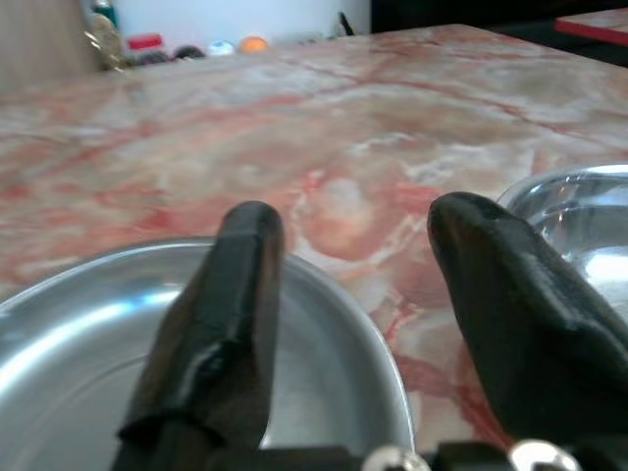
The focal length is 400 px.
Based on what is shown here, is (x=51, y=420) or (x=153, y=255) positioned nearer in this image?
(x=51, y=420)

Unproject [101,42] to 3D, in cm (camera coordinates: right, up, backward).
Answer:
(-63.3, 57.5, -117.0)

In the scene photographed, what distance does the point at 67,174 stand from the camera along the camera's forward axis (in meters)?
0.37

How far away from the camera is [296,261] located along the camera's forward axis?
0.633ft

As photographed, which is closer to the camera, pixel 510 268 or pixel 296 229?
pixel 510 268

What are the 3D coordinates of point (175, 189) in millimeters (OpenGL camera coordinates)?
(-112, 36, -319)

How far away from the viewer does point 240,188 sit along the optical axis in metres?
0.31

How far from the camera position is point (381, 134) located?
1.240 feet

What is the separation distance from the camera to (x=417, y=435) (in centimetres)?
13.5

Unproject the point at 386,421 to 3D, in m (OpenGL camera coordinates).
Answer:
(0.024, -0.060, -0.127)

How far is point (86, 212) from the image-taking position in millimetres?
304

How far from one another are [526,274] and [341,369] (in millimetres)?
99

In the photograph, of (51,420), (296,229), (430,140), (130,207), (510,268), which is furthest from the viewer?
(430,140)

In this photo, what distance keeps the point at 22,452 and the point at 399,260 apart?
18.3cm

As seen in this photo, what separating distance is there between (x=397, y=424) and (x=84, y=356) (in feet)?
0.45

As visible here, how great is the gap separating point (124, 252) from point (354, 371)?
0.405 feet

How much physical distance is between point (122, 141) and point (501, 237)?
1.461 feet

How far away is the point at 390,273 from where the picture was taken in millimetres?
211

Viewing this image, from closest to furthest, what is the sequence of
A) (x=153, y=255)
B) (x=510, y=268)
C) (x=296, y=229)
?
1. (x=510, y=268)
2. (x=153, y=255)
3. (x=296, y=229)

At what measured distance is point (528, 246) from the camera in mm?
67

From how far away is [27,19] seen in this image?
34.53 inches

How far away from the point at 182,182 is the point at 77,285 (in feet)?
0.54

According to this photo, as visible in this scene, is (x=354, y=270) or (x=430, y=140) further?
(x=430, y=140)
